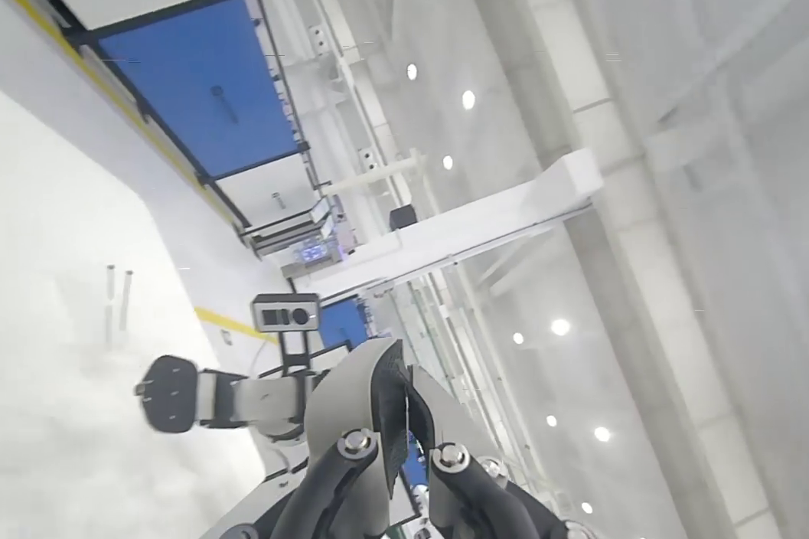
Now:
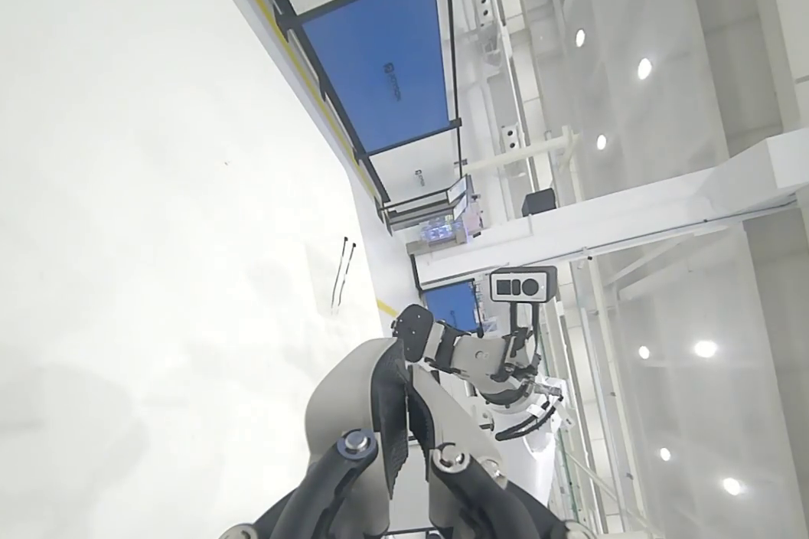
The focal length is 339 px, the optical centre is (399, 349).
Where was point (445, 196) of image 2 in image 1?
[309, 217]
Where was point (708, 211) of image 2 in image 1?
[535, 216]
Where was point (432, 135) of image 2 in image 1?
[280, 159]
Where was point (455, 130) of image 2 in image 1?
[304, 153]
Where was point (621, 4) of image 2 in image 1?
[438, 45]
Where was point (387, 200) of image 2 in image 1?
[248, 225]
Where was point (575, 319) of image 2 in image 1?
[457, 319]
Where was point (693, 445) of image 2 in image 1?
[569, 408]
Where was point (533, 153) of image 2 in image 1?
[390, 173]
